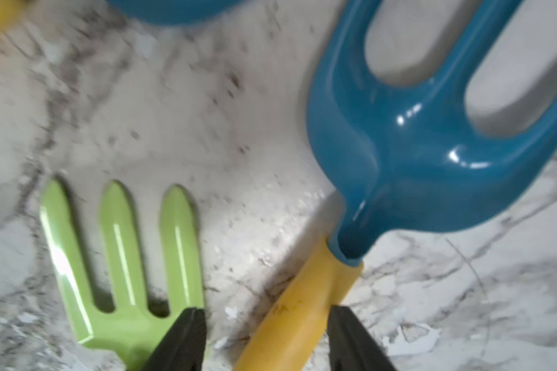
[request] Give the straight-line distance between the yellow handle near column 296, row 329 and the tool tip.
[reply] Around 0.02 meters.
